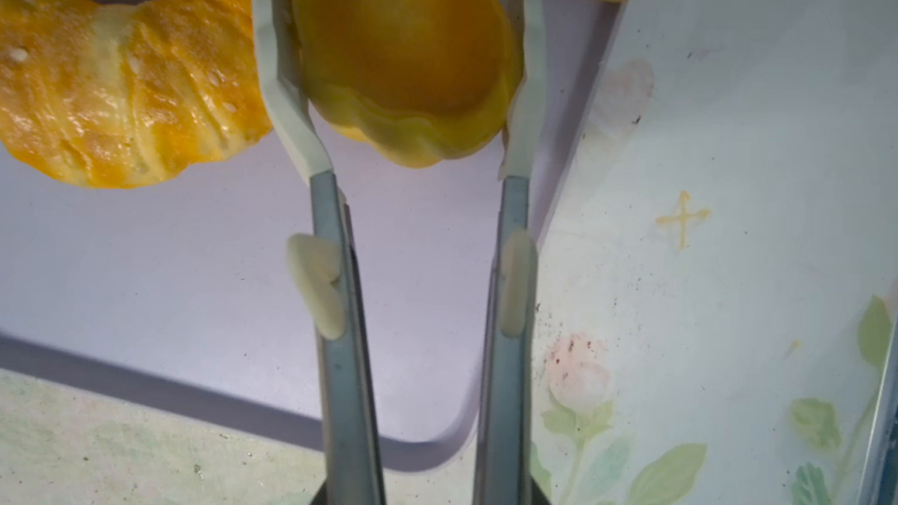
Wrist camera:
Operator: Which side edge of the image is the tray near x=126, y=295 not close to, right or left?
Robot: right
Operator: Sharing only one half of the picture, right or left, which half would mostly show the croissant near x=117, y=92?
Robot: left
